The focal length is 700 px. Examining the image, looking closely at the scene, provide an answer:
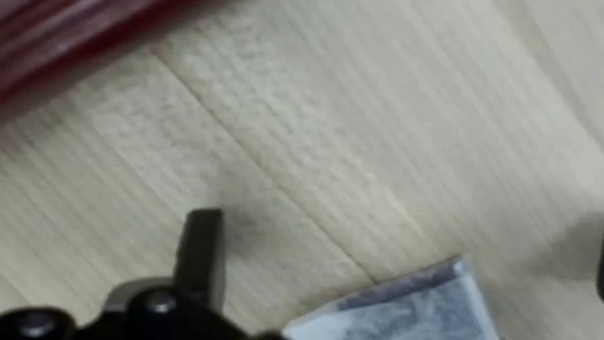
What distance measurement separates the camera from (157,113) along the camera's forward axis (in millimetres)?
154

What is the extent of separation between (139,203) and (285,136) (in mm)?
37

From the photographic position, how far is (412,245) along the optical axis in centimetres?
16.5

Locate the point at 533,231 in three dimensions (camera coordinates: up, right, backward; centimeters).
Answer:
(-1.4, 5.4, -16.5)

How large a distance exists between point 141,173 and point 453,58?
74 millimetres

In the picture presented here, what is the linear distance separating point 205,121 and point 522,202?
0.075 meters

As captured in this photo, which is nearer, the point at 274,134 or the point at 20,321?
the point at 20,321

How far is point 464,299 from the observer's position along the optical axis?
0.527ft

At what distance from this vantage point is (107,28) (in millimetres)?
111

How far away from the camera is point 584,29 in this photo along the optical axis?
0.151m

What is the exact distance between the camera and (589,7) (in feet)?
0.492

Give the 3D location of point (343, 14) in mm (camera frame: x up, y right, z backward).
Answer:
(33, 9, -149)

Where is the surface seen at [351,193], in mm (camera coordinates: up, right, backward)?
(-5, 11, -161)

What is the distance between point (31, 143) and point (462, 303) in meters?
0.104

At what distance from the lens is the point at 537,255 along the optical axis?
167 millimetres

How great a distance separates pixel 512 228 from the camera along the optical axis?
6.47 inches

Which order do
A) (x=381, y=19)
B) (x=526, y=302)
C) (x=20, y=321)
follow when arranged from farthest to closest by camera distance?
(x=526, y=302)
(x=381, y=19)
(x=20, y=321)

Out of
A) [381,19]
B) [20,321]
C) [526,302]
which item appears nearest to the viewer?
[20,321]

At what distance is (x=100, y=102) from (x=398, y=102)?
0.065 metres

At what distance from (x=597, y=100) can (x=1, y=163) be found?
133 millimetres

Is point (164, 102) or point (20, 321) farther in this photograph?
point (164, 102)

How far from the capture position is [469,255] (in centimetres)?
16.6

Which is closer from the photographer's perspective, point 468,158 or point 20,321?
point 20,321
